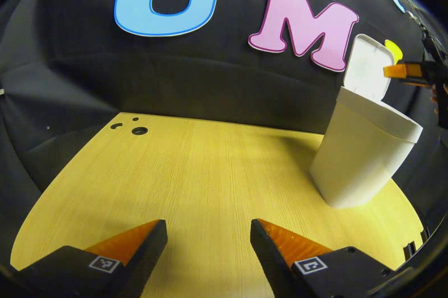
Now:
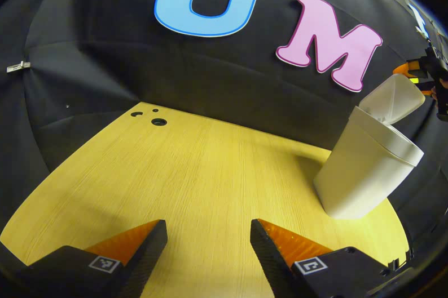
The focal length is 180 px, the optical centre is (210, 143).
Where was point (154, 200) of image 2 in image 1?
[142, 213]
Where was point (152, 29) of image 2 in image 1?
[116, 36]
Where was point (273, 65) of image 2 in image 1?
[248, 55]
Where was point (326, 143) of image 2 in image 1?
[317, 128]
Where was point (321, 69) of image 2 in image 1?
[299, 52]
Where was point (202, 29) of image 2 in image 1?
[167, 28]
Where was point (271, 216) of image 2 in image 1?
[268, 213]
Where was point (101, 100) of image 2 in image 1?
[80, 116]
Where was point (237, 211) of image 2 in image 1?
[230, 214]
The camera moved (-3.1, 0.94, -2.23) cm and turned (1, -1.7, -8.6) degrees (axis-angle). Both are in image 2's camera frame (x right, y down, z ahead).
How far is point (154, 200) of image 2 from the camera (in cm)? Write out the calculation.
Match in image 1: (142, 213)
Lens distortion: too large to triangulate
Depth ≈ 32.5 cm
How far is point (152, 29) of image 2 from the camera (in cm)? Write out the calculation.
Match in image 1: (116, 36)
Lens distortion: too large to triangulate
Depth ≈ 42.2 cm
